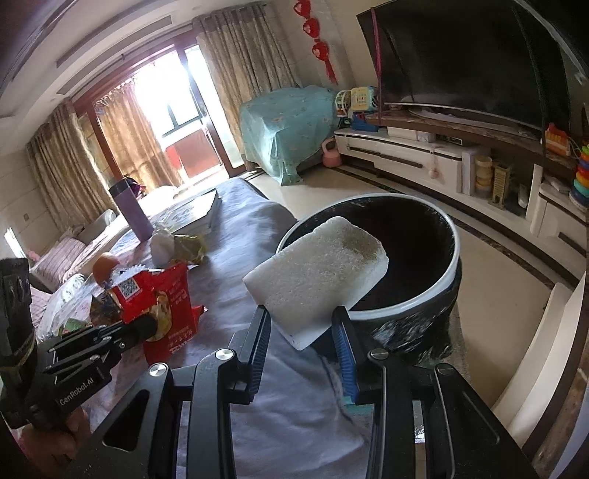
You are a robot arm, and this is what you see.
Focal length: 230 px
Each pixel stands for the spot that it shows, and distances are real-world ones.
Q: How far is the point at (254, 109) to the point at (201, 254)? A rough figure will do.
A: Just about 82 inches.
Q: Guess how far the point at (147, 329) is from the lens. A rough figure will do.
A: Somewhere near 6 inches.
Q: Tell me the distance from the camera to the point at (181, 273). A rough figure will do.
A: 7 inches from the camera.
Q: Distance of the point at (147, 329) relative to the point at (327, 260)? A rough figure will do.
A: Roughly 6 inches in a straight line.
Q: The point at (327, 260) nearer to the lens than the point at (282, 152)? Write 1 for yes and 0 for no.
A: 1
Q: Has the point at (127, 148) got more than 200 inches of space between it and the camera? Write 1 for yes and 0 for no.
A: 0
